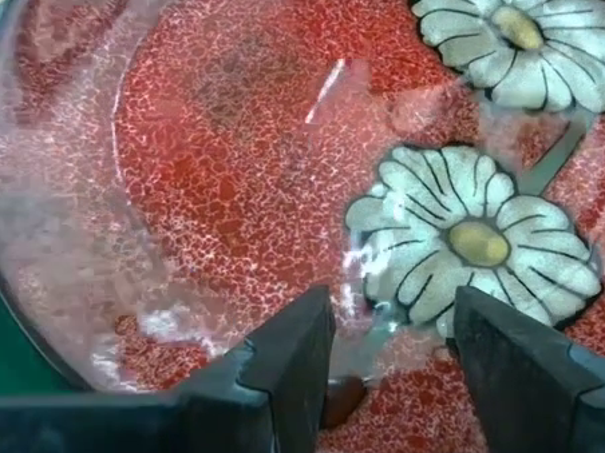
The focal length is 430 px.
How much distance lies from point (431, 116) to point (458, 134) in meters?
0.011

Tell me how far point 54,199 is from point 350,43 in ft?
0.356

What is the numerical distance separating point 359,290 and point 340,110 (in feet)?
0.207

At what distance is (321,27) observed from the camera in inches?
6.13

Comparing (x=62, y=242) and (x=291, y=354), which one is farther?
(x=62, y=242)

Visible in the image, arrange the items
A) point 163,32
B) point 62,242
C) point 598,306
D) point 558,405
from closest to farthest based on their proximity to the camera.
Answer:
point 558,405, point 598,306, point 62,242, point 163,32

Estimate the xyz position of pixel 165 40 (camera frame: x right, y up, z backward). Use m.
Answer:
(-0.047, 0.065, -0.158)

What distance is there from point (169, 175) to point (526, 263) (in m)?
0.113

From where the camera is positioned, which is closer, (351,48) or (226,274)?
(226,274)

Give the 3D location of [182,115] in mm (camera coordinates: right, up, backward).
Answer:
(-39, 37, -150)

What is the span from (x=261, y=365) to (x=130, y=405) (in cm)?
3.2

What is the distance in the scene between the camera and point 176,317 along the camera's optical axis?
126 millimetres

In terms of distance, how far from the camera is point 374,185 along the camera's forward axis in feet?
0.444

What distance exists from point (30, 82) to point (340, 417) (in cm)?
13.9

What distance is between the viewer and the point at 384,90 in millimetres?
147

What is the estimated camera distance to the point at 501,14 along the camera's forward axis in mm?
146

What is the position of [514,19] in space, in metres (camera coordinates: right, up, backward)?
(0.075, 0.073, -0.145)

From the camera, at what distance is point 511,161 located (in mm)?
132

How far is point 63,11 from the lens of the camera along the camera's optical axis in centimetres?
15.1

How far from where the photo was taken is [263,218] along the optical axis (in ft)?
0.441

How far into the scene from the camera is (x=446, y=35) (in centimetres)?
14.8

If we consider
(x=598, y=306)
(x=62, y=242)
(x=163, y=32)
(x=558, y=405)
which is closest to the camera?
(x=558, y=405)
